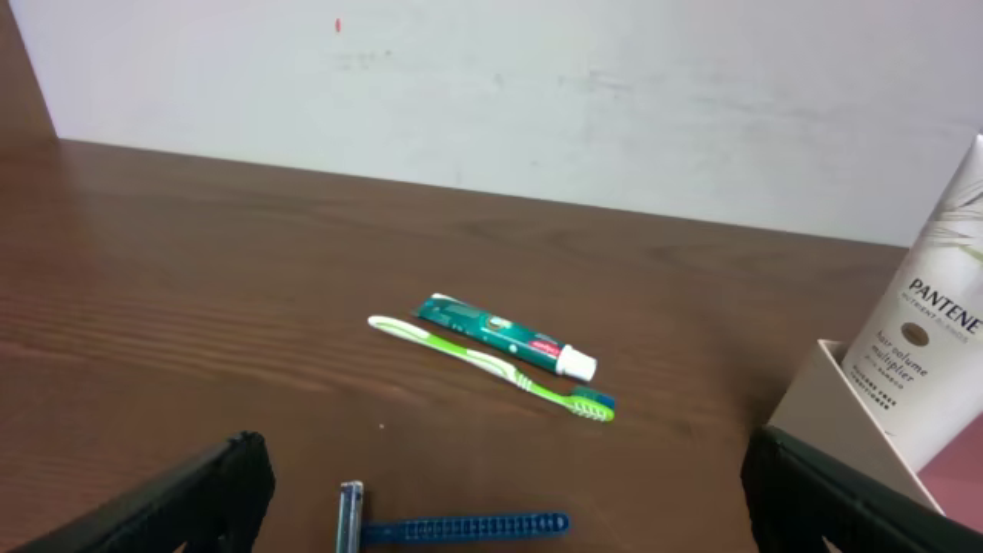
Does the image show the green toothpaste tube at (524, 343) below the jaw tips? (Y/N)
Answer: N.
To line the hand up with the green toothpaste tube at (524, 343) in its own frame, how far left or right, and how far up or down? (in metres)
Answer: In the tool frame, pointing the fingers straight at the green toothpaste tube at (524, 343) calls for a shift of 0.021 m right and 0.124 m down.
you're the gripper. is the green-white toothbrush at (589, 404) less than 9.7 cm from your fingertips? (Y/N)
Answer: N
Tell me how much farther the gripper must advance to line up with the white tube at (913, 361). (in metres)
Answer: I'd say 0.124 m.
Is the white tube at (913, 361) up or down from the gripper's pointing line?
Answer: In the gripper frame, pointing straight at the white tube at (913, 361) requires the gripper to move down.
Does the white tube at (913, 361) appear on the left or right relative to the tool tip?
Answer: I'm going with right.
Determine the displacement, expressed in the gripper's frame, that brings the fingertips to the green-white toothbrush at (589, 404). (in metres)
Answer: Go 0.061 m right, 0.144 m down and 0.184 m forward.
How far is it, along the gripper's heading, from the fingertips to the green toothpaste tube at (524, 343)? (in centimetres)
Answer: 22.6 cm.
